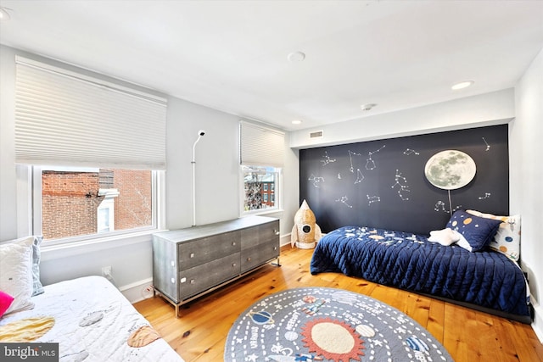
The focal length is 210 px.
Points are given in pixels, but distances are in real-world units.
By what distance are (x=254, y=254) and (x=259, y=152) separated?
168cm

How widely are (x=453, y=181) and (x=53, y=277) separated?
15.2 ft

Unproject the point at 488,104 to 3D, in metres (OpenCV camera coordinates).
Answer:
(2.55, -0.90, 2.50)

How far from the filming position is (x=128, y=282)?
221 cm

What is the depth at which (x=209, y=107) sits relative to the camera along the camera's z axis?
293 centimetres

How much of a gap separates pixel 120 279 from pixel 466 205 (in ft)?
14.2

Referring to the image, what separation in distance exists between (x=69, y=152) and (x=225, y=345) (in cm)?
210

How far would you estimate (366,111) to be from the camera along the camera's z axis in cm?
315

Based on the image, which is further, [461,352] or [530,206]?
[530,206]

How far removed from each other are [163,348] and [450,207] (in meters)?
3.68

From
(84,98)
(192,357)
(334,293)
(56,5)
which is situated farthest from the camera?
(334,293)

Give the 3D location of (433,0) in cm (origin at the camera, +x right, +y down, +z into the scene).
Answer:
(93, -103, 121)

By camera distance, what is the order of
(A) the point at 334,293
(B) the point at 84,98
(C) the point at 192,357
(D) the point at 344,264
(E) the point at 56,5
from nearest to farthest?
(E) the point at 56,5 < (C) the point at 192,357 < (B) the point at 84,98 < (A) the point at 334,293 < (D) the point at 344,264

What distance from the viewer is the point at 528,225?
209 cm

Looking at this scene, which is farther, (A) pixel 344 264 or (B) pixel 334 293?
(A) pixel 344 264

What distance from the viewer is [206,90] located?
7.98 feet

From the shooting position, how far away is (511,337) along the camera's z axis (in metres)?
1.75

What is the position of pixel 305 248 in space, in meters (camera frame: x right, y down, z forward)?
(0.65, 1.29, 4.02)

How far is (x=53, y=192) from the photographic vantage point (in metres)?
1.89

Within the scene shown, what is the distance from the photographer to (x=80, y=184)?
2.03 m

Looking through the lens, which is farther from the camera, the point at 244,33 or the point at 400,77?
the point at 400,77

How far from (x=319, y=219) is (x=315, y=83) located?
2822 mm

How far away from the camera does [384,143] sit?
356 cm
